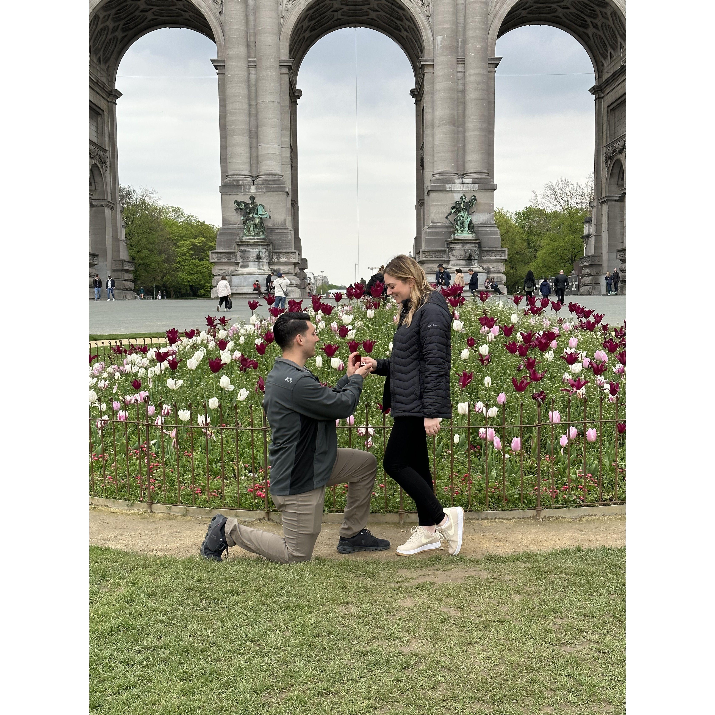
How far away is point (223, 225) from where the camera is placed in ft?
128

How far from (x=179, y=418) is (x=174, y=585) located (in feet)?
12.8

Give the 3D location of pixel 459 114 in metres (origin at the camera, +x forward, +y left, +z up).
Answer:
(38.78, -5.44, 12.93)

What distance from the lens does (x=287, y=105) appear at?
39625 mm

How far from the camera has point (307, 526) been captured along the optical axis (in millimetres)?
5348

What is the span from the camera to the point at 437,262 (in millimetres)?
38594

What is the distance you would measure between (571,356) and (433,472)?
179 cm

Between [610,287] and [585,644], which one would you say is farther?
[610,287]

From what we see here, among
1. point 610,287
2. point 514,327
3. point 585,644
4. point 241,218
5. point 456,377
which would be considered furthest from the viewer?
point 610,287

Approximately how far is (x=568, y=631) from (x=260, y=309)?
2507 cm

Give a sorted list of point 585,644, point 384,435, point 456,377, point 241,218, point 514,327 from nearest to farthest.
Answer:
point 585,644 < point 384,435 < point 456,377 < point 514,327 < point 241,218

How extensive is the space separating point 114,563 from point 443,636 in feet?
8.22

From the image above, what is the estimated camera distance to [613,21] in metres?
41.5

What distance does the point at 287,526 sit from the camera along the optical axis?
5.37m

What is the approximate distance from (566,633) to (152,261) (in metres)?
76.5

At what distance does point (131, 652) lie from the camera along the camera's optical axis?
150 inches

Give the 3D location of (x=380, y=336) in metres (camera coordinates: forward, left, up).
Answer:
(11.64, -0.36, 0.34)

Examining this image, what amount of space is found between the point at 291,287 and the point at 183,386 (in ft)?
92.7

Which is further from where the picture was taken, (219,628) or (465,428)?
(465,428)

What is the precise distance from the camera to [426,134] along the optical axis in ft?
131

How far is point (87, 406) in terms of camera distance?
2045 mm

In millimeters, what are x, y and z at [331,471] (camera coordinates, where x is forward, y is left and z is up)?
(5496, 193, -858)

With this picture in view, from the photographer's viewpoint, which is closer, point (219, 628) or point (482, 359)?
point (219, 628)
